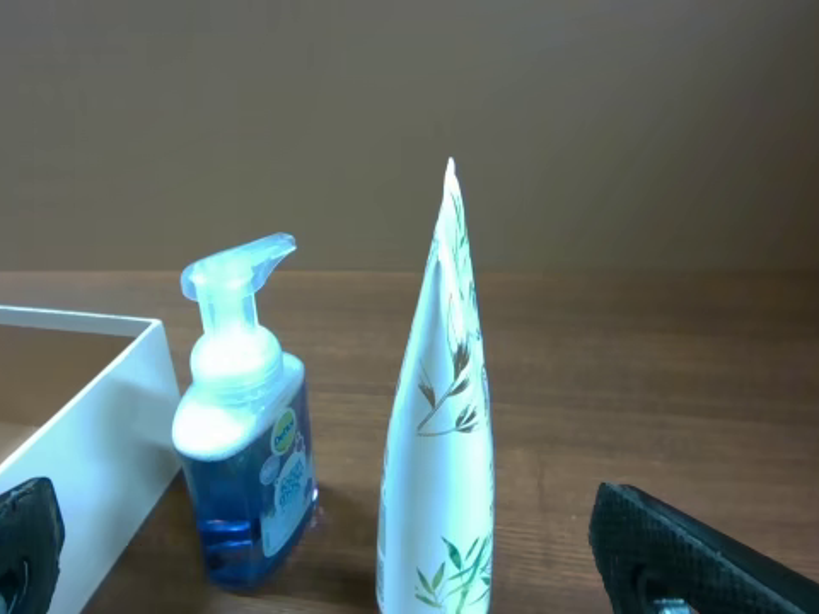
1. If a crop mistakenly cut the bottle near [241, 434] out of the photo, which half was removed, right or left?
Left
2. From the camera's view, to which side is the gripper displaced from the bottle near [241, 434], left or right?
Right
